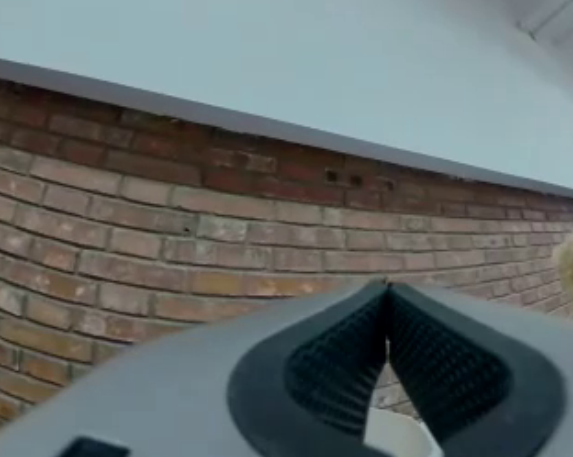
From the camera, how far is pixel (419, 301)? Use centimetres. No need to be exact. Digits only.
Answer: 10
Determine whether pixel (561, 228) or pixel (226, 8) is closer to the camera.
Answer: pixel (226, 8)
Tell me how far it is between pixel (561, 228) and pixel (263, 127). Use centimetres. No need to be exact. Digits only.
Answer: 154
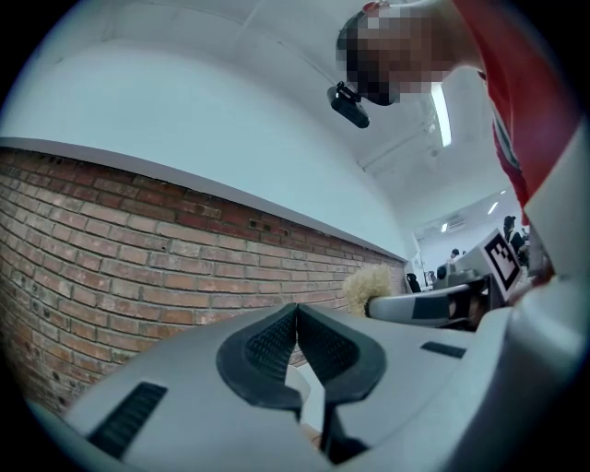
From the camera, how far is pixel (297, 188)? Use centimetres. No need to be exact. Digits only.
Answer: 75
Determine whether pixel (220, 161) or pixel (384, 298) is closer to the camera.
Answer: pixel (384, 298)
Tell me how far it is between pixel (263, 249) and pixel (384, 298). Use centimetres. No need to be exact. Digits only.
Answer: 60
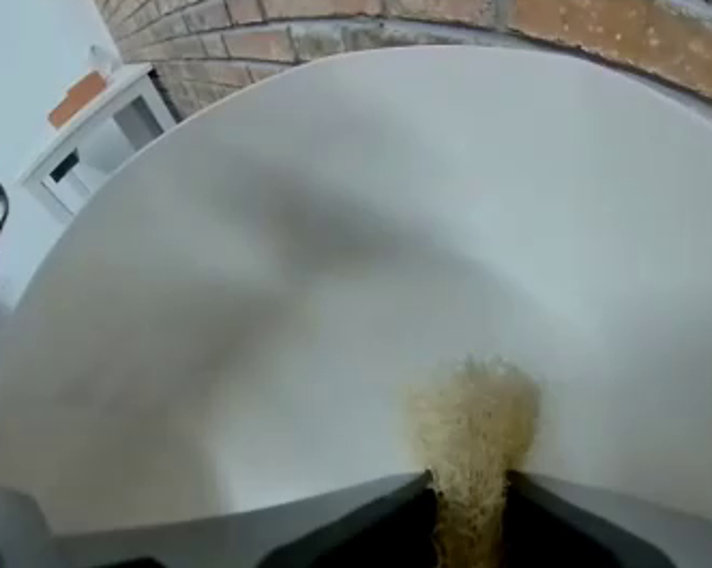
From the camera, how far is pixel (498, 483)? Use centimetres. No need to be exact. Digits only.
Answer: 7
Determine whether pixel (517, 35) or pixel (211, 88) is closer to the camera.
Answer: pixel (517, 35)
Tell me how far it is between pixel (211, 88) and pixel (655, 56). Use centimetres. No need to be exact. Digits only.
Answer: 89
